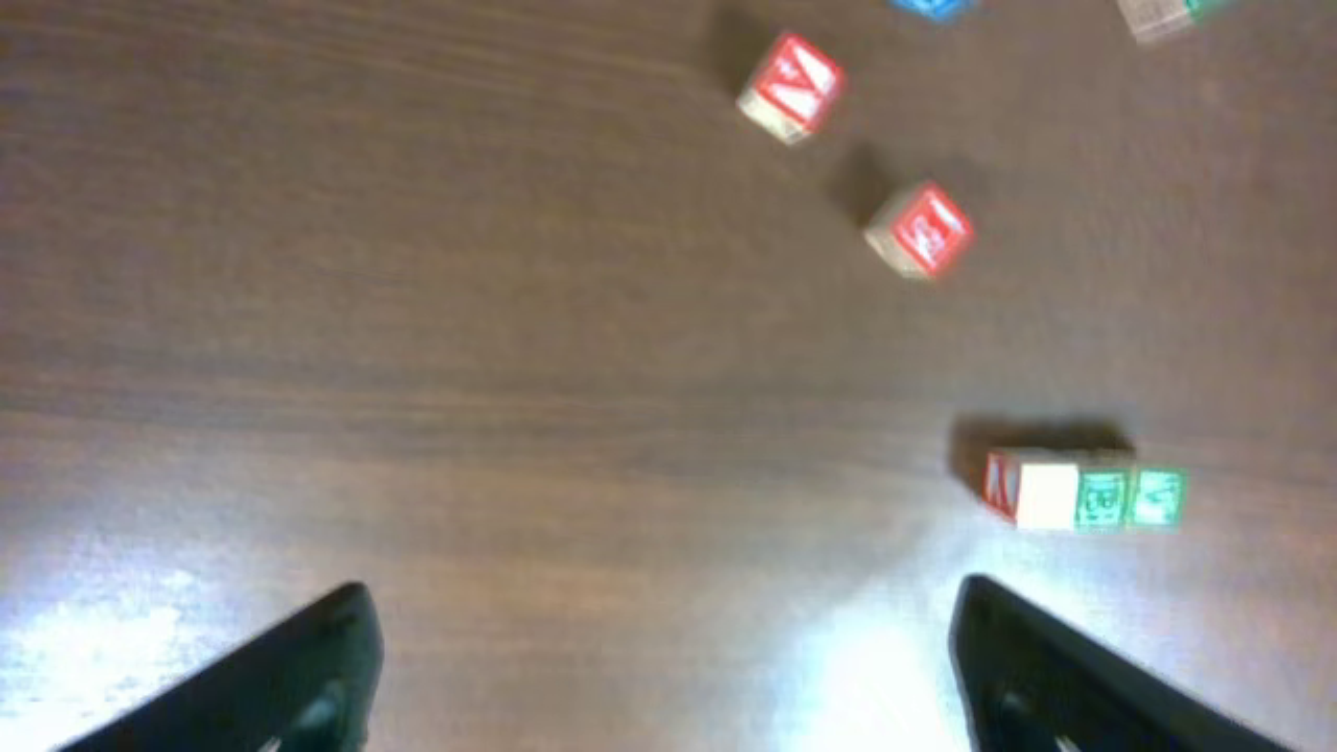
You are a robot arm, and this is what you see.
Is the red-lettered cube at x=790, y=92's width under 2.1 cm? (yes/no)
Answer:
No
Need depth of the red-lettered cube at x=790, y=92 from the camera. Measure in cm. Reply in plain English.
Answer:
28.6 cm or so.
